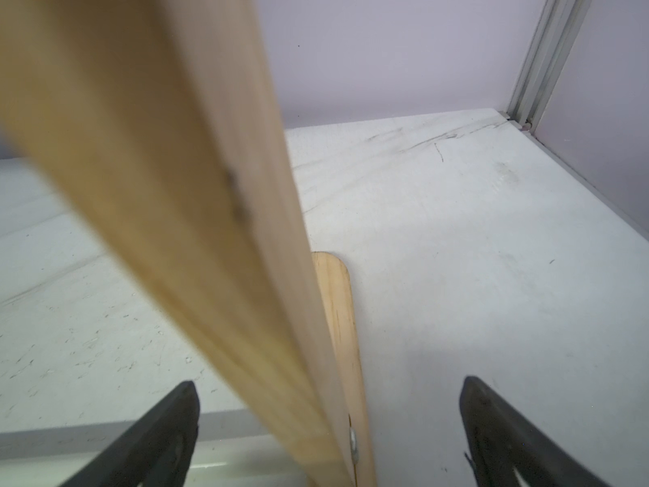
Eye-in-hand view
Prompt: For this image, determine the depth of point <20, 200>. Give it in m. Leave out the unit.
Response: 0.296

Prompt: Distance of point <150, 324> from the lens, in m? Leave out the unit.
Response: 0.187

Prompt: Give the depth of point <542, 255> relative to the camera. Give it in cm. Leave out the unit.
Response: 20.2

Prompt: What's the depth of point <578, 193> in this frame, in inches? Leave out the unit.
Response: 9.5

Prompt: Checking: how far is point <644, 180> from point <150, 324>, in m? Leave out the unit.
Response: 0.426

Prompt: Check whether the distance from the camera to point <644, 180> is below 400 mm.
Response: Yes

